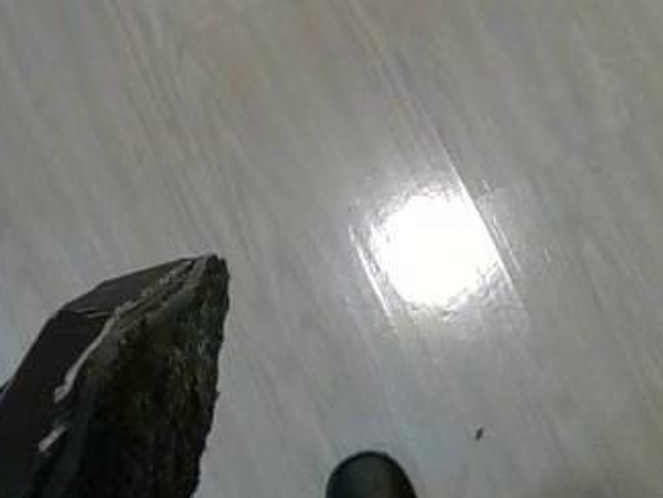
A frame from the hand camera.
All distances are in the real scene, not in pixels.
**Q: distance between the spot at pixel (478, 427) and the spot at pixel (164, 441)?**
Approx. 57.7 centimeters

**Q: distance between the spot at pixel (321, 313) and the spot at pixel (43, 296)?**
Approx. 20.9 centimeters

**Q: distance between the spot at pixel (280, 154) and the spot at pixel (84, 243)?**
Approx. 16.5 centimeters

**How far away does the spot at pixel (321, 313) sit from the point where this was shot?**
Approx. 65.0 centimeters

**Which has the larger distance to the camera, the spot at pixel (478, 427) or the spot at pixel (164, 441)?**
The spot at pixel (478, 427)

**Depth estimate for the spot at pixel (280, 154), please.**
Approx. 66.8 centimeters

